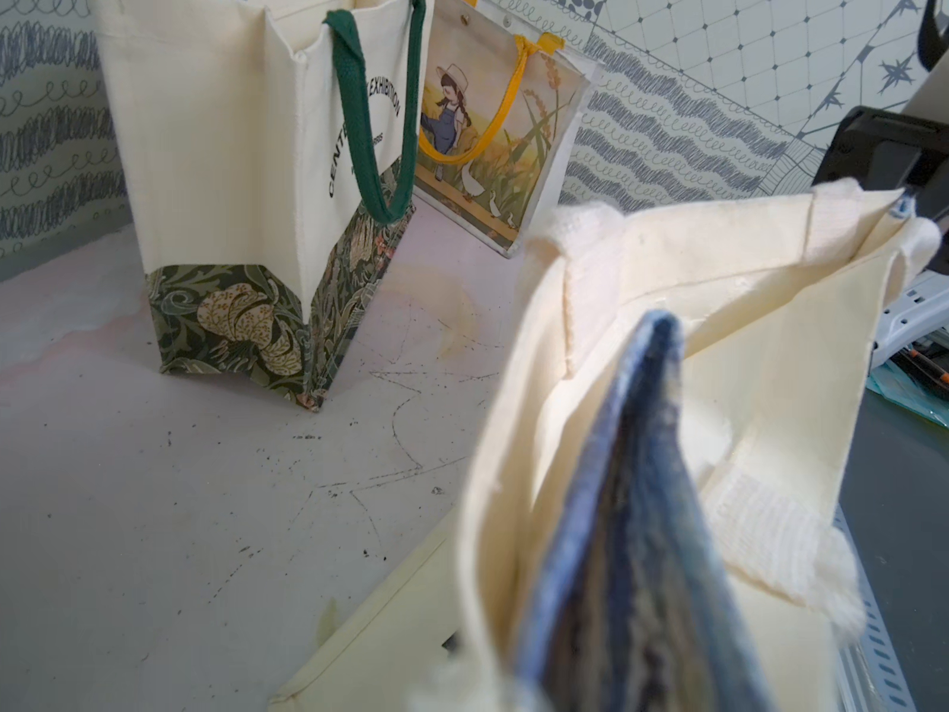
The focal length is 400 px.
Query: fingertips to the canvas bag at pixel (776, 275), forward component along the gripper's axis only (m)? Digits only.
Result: 0.099
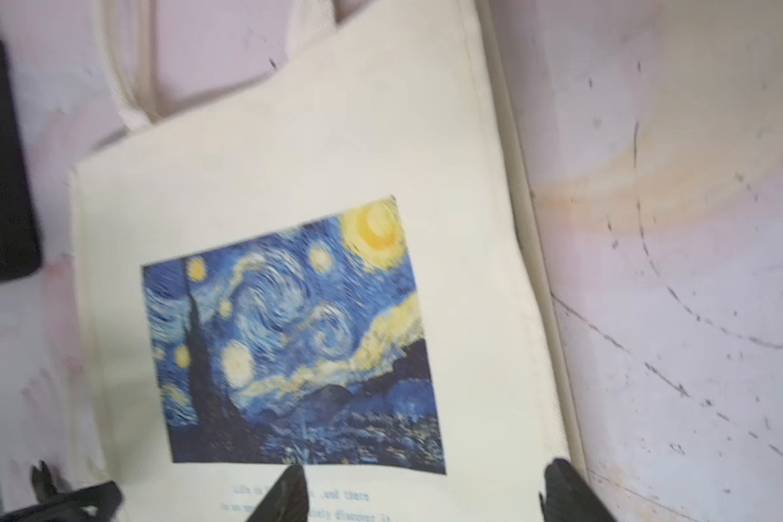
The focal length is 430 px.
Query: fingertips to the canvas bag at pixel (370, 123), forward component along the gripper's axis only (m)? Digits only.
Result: 0.177
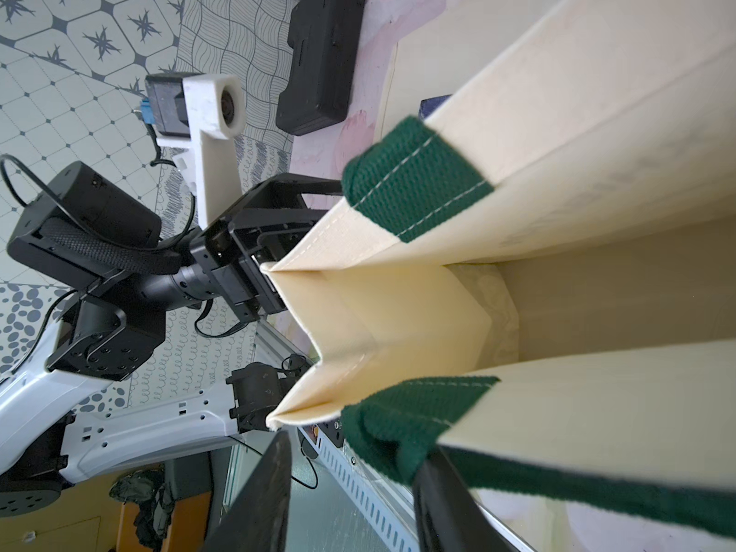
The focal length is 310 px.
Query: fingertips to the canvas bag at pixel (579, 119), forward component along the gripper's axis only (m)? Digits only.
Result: 0.005
